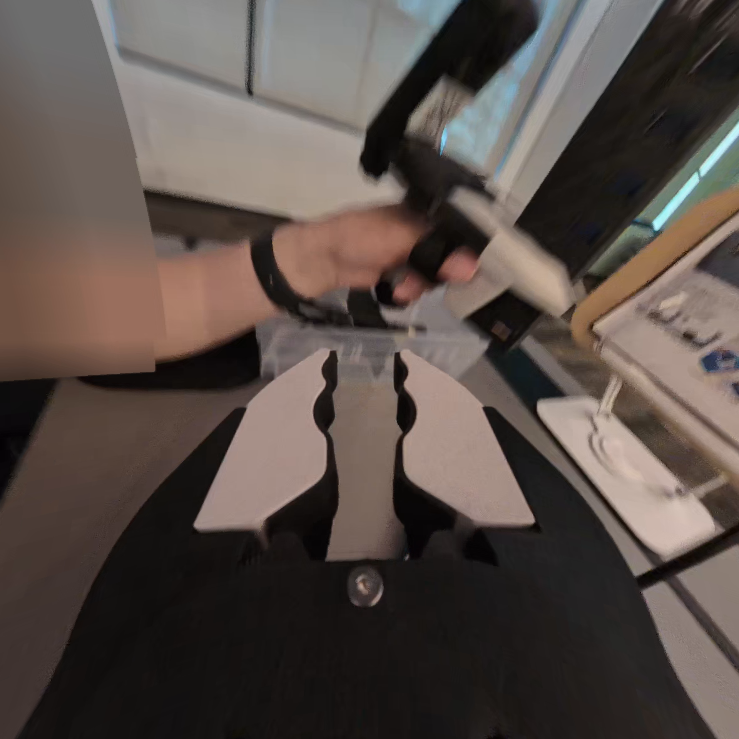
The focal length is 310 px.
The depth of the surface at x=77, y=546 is 22 centimetres.
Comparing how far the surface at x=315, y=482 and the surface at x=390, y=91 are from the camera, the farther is the surface at x=390, y=91.
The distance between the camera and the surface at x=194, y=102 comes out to 200 centimetres.
